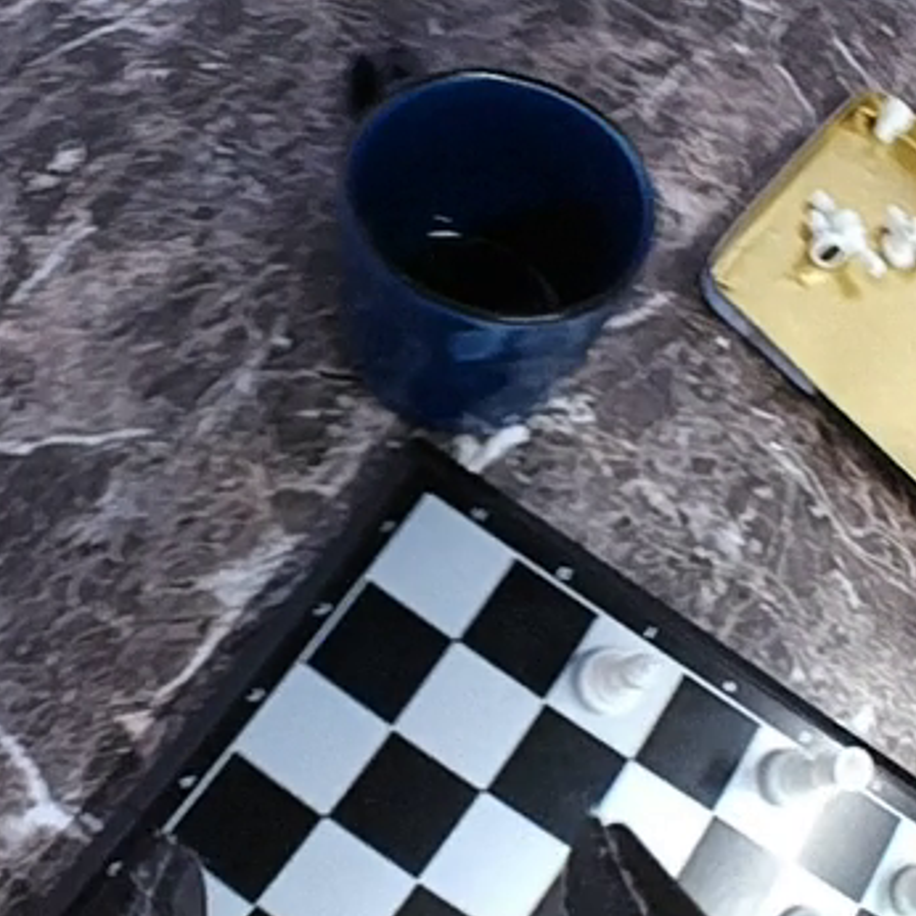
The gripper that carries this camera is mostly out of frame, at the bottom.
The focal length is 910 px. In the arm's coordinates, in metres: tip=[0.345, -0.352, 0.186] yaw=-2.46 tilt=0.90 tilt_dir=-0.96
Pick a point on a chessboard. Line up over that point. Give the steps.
Chessboard: pixel (379, 800)
Where the gripper would land: (340, 846)
Error right in the picture ≈ 0.011 m
Error up in the picture ≈ 0.013 m
Picture right, in the arm's axes = (cos(yaw), sin(yaw)) = (cos(-2.46), sin(-2.46)) = (-0.777, -0.630)
Picture up, in the arm's axes = (-sin(yaw), cos(yaw)) = (0.630, -0.777)
Move = error right × picture right + error up × picture up = 0.011 × (-0.777, -0.630) + 0.013 × (0.630, -0.777) = (0.000, -0.017) m
Goal = tip + move = (0.345, -0.352) + (0.000, -0.017) = (0.345, -0.369) m
Distance to move = √(0.000² + (-0.017)²) = 0.017 m
Lined up already (within 0.02 m)? 0.017 < 0.02, so yes
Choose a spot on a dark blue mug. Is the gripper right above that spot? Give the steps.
Dark blue mug: pixel (499, 202)
Where the gripper would land: (340, 846)
Error right in the picture ≈ 0.054 m
Error up in the picture ≈ 0.203 m
Picture right, in the arm's axes = (cos(yaw), sin(yaw)) = (cos(-2.46), sin(-2.46)) = (-0.777, -0.630)
Picture up, in the arm's axes = (-sin(yaw), cos(yaw)) = (0.630, -0.777)
Move = error right × picture right + error up × picture up = 0.054 × (-0.777, -0.630) + 0.203 × (0.630, -0.777) = (0.086, -0.192) m
Goal = tip + move = (0.345, -0.352) + (0.086, -0.192) = (0.431, -0.544) m
Distance to move = √(0.086² + (-0.192)²) = 0.210 m
Lined up (within 0.02 m)? 0.210 ≥ 0.02, so no
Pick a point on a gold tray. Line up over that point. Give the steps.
Gold tray: pixel (914, 350)
Where the gripper would land: (340, 846)
Error right in the picture ≈ 0.234 m
Error up in the picture ≈ 0.168 m
Picture right, in the arm's axes = (cos(yaw), sin(yaw)) = (cos(-2.46), sin(-2.46)) = (-0.777, -0.630)
Picture up, in the arm's axes = (-sin(yaw), cos(yaw)) = (0.630, -0.777)
Move = error right × picture right + error up × picture up = 0.234 × (-0.777, -0.630) + 0.168 × (0.630, -0.777) = (-0.076, -0.278) m
Goal = tip + move = (0.345, -0.352) + (-0.076, -0.278) = (0.269, -0.630) m
Distance to move = √((-0.076)² + (-0.278)²) = 0.288 m
Lined up already (within 0.02 m)? 0.288 ≥ 0.02, so no
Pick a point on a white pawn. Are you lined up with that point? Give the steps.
White pawn: pixel (792, 774)
Where the gripper would land: (340, 846)
Error right in the picture ≈ 0.138 m
Error up in the picture ≈ 0.012 m
Picture right, in the arm's axes = (cos(yaw), sin(yaw)) = (cos(-2.46), sin(-2.46)) = (-0.777, -0.630)
Picture up, in the arm's axes = (-sin(yaw), cos(yaw)) = (0.630, -0.777)
Move = error right × picture right + error up × picture up = 0.138 × (-0.777, -0.630) + 0.012 × (0.630, -0.777) = (-0.100, -0.096) m
Goal = tip + move = (0.345, -0.352) + (-0.100, -0.096) = (0.245, -0.448) m
Distance to move = √((-0.100)² + (-0.096)²) = 0.139 m
Lined up (within 0.02 m)? 0.139 ≥ 0.02, so no
